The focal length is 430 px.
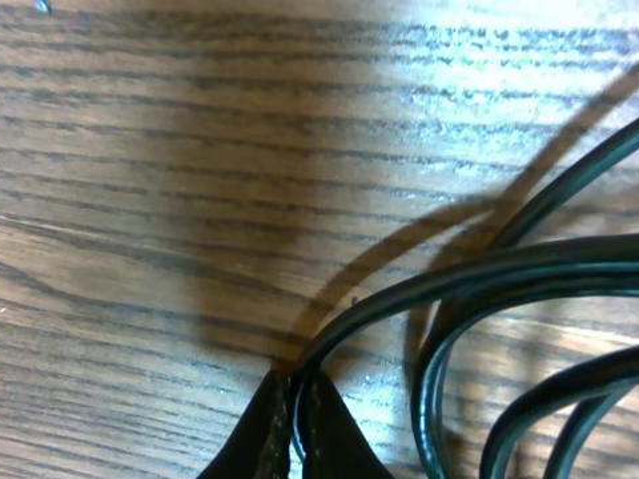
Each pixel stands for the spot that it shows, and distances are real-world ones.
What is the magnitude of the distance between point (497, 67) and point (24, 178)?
0.091 m

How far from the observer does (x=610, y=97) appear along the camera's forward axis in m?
0.076

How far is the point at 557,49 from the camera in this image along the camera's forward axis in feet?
0.244

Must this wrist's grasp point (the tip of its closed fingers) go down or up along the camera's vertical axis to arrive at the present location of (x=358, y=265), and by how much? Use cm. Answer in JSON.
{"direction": "up", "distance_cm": 2.9}

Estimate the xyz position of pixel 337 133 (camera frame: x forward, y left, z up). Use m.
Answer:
(0.079, -0.003, 0.019)

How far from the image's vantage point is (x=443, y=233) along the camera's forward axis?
0.278 ft

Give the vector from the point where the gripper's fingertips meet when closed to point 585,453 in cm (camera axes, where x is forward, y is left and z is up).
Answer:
(0.6, -6.5, -1.6)

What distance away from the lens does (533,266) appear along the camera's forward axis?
75 millimetres

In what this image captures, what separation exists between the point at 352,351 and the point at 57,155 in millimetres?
71

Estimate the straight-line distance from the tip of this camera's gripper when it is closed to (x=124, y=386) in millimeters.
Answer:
41

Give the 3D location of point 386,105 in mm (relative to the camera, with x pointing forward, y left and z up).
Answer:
(77, -12, 24)

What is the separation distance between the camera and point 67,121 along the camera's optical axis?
7.9cm

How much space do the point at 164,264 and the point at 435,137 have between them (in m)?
0.059

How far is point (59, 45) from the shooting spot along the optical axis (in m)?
0.075

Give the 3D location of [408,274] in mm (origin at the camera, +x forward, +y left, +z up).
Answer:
(88, -18, -7)

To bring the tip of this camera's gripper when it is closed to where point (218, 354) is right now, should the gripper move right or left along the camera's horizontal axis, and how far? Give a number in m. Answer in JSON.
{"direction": "left", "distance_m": 0.018}

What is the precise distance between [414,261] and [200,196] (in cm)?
4.4

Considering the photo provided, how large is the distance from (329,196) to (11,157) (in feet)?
0.204

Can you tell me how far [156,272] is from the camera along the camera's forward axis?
88 millimetres

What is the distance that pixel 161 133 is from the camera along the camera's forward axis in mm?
80

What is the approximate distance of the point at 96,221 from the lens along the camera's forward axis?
0.279 ft

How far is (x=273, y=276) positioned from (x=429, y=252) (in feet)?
0.103
